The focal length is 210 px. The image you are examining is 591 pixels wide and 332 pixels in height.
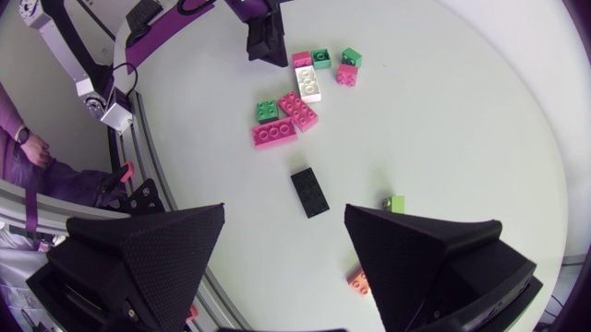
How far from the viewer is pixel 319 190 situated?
275mm

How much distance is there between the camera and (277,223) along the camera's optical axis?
0.286 m

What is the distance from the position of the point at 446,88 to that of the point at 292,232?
1.259ft

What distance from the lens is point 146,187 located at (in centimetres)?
29.0

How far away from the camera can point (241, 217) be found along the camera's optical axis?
0.297m

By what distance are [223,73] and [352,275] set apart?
16.71 inches

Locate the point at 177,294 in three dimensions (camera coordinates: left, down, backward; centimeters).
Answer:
(4.4, 5.6, -6.2)

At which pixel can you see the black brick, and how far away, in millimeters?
(310, 192), 275 millimeters

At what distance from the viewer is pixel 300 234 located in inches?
10.89

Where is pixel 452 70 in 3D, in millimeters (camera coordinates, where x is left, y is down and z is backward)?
(-346, -179, -315)

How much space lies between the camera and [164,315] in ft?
0.162

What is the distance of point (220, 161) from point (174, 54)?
35.8 centimetres

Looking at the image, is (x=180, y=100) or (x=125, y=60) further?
(x=125, y=60)

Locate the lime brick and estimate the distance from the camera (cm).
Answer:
(395, 202), 23.9 cm

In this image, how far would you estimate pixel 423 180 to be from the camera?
0.268 m

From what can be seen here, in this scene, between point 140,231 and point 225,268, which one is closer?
point 140,231

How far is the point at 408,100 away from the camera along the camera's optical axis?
31.1cm

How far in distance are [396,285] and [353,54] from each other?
1.143 feet
